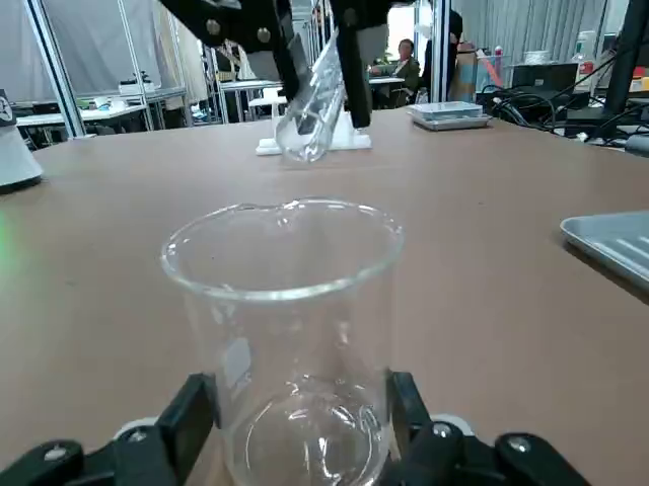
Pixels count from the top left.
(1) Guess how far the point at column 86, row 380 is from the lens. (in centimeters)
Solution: 21.3 cm
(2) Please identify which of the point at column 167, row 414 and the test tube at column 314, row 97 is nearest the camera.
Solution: the point at column 167, row 414
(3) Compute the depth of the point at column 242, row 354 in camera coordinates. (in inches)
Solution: 5.8 in
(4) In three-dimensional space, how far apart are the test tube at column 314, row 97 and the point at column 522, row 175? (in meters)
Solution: 0.376 m
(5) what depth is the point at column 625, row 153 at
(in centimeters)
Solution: 57.2 cm
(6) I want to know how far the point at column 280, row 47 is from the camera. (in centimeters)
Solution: 21.8 cm
